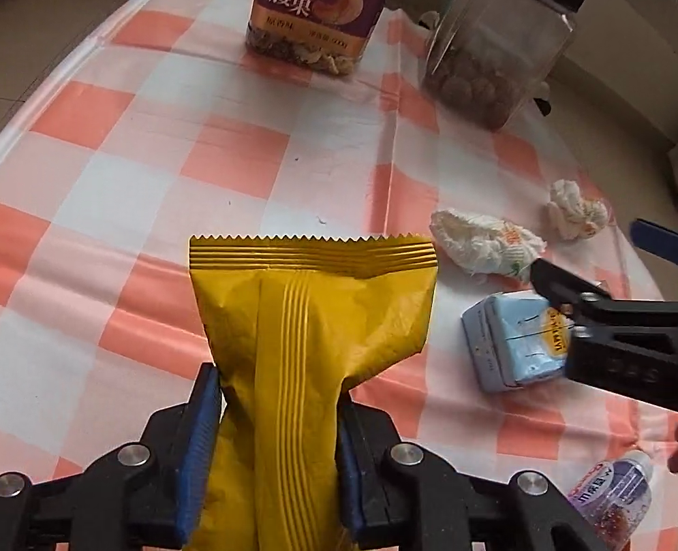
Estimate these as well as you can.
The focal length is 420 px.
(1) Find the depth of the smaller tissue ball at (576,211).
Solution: The smaller tissue ball at (576,211) sits about 29.3 centimetres away.
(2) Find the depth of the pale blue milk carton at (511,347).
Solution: The pale blue milk carton at (511,347) sits about 21.0 centimetres away.
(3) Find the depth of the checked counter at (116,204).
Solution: The checked counter at (116,204) sits about 20.6 centimetres away.
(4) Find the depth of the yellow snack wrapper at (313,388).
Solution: The yellow snack wrapper at (313,388) sits about 9.3 centimetres away.
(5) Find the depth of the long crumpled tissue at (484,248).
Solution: The long crumpled tissue at (484,248) sits about 24.5 centimetres away.
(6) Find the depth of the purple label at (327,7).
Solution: The purple label at (327,7) sits about 25.4 centimetres away.
